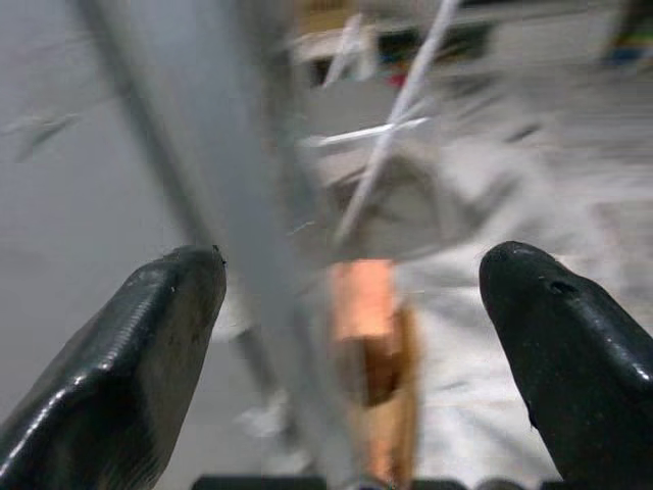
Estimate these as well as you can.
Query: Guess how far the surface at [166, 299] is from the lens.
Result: ~7.1cm
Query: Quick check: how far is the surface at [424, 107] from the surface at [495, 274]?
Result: ~90.1cm
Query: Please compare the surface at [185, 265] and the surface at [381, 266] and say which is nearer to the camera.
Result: the surface at [185, 265]
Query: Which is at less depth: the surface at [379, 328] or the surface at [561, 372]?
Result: the surface at [561, 372]
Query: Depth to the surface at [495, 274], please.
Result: ~9.9cm
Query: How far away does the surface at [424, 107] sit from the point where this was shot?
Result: ~92.8cm
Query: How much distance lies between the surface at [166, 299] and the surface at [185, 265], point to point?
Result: ~1.2cm
